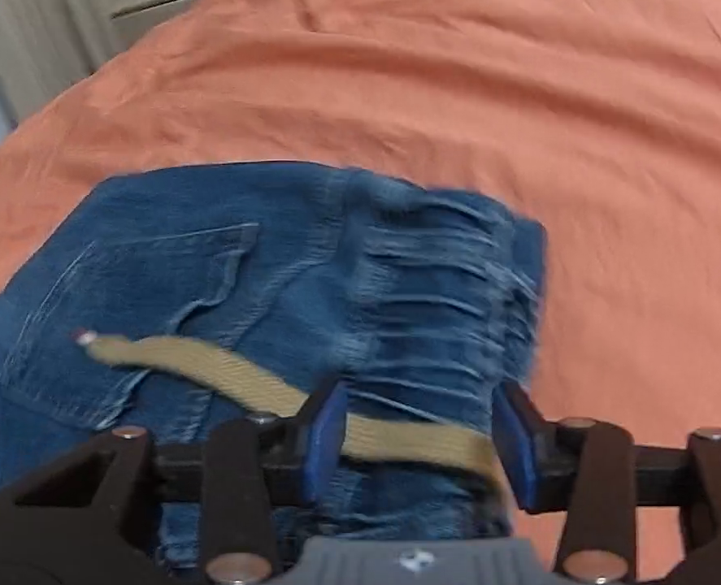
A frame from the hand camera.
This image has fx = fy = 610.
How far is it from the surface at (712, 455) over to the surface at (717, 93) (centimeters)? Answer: Roughly 36.3 centimeters in a straight line.
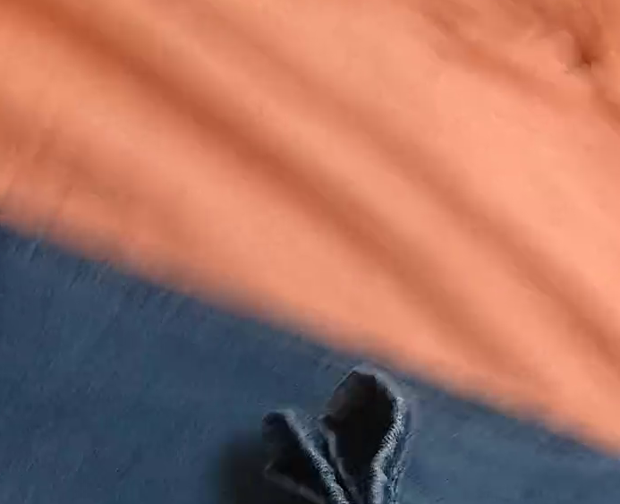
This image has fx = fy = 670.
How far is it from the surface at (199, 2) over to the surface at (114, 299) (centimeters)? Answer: Roughly 26.3 centimeters in a straight line.
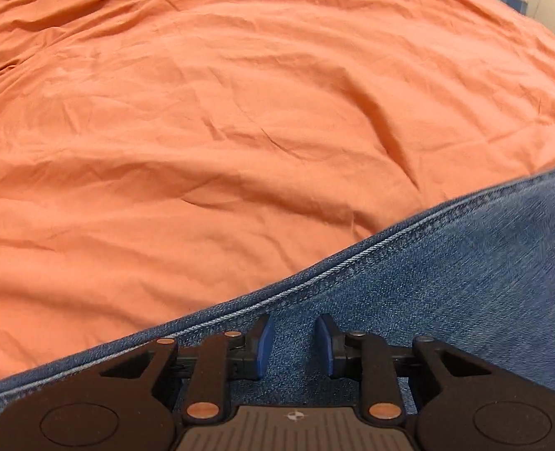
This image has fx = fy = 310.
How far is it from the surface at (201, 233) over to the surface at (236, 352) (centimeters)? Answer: Roughly 9.0 centimeters in a straight line.
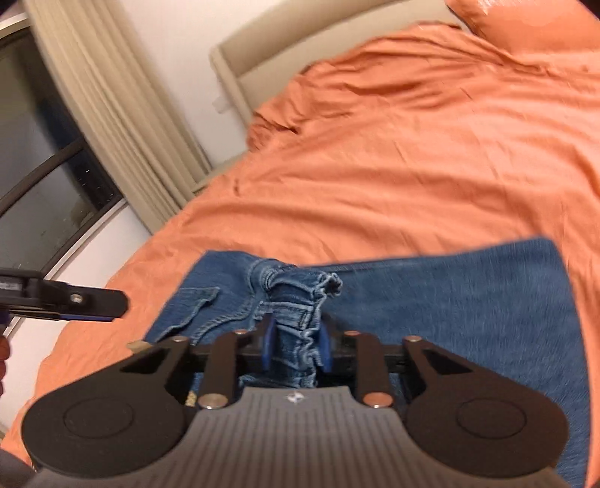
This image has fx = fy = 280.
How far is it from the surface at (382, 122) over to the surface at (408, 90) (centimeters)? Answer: Roughly 24.1 centimeters in a straight line.
